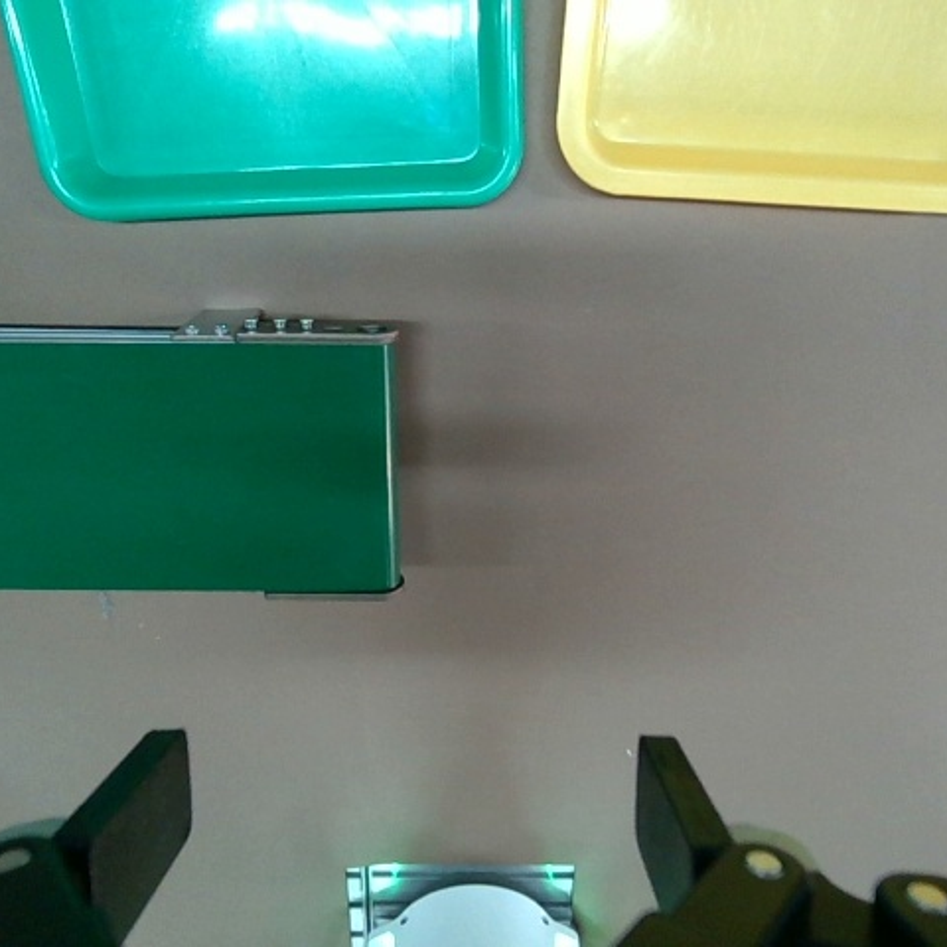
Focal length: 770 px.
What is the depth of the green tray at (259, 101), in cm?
39.2
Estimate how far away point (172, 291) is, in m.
0.447
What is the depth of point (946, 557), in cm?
52.8
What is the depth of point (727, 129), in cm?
41.2
